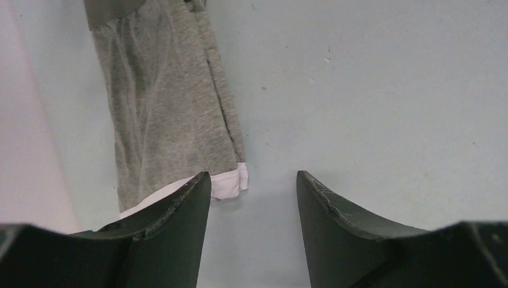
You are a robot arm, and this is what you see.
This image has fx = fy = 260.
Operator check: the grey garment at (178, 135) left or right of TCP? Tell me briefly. Left for the grey garment at (178, 135).
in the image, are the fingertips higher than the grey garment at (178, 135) No.
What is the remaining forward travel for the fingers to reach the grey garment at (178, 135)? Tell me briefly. The grey garment at (178, 135) is 5.9 centimeters ahead.
